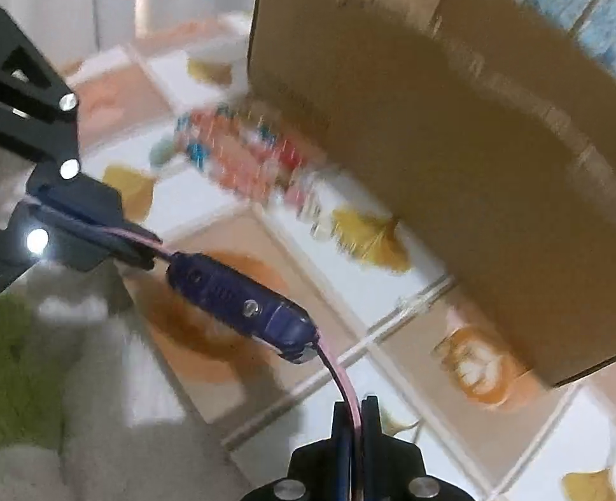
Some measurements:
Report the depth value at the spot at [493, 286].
18.9 cm

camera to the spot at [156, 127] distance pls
26.2 cm

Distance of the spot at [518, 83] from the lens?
30.2 cm

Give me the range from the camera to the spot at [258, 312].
11.7 cm

